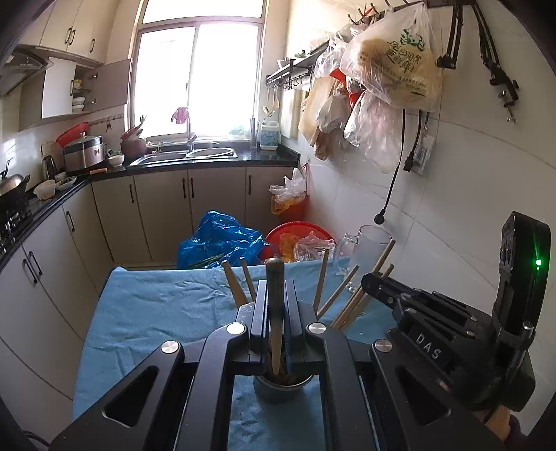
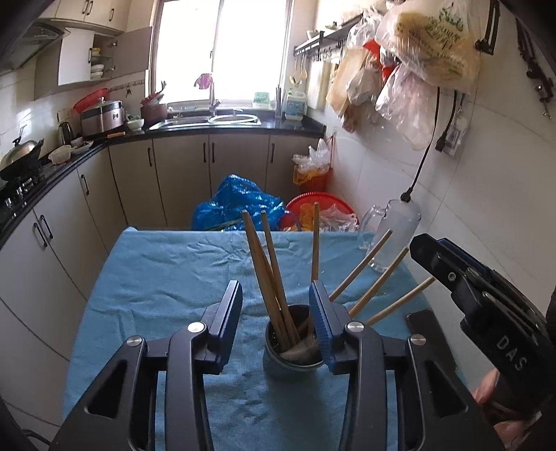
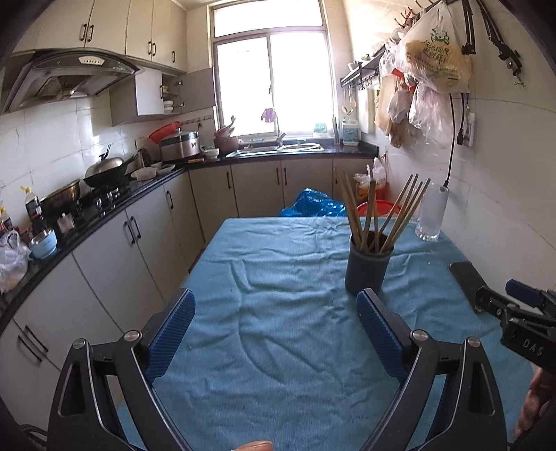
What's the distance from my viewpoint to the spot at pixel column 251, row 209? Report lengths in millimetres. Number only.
1642
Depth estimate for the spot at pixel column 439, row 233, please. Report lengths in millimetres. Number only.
494
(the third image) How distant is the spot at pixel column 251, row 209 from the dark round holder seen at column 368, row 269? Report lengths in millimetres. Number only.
1376
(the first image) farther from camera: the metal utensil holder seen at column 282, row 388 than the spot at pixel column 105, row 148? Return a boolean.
false
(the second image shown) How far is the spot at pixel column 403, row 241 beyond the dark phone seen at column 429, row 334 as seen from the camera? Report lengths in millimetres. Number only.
91
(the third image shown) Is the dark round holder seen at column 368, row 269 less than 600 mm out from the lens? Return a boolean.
true
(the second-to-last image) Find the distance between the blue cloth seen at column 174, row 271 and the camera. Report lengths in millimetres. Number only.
378
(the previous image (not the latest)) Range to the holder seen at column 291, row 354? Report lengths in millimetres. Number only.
201
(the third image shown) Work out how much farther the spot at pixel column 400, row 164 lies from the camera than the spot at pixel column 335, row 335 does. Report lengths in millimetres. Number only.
719
